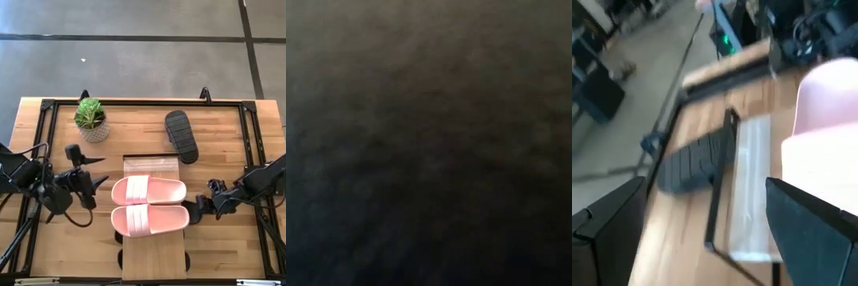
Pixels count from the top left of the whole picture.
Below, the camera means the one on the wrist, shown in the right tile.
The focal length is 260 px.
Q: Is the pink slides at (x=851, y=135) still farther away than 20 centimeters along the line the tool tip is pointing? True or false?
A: False.
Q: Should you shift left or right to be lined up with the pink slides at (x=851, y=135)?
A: right
